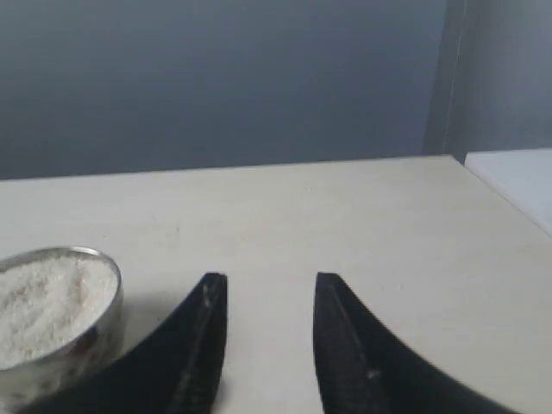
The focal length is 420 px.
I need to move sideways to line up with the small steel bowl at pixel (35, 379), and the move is 15.6 cm left.
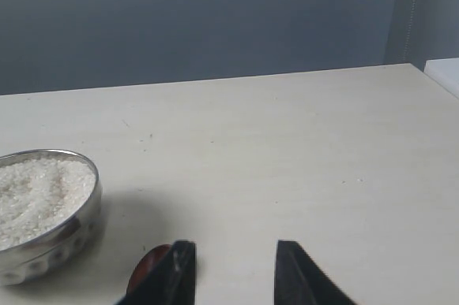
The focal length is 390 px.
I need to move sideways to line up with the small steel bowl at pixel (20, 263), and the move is 15.5 cm left.
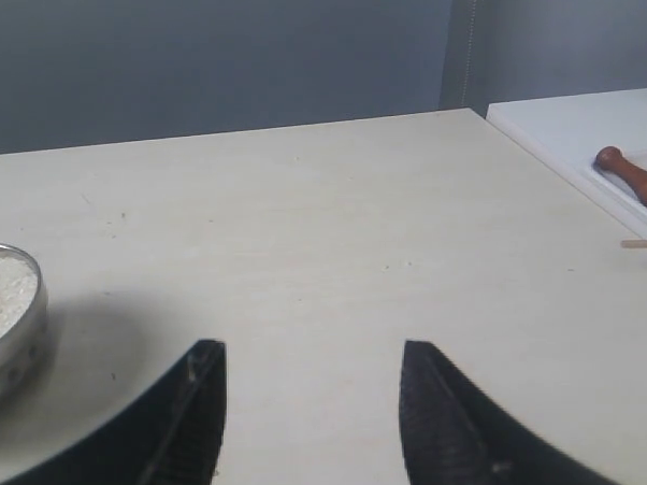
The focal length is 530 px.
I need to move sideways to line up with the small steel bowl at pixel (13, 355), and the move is 16.6 cm left.
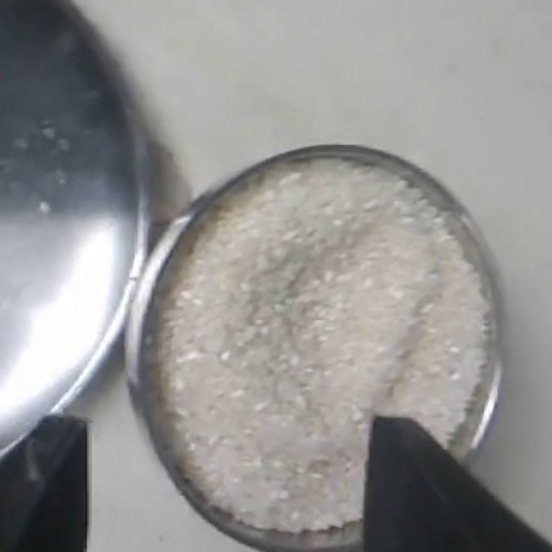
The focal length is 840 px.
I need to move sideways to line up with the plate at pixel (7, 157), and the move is 8.0 cm left.
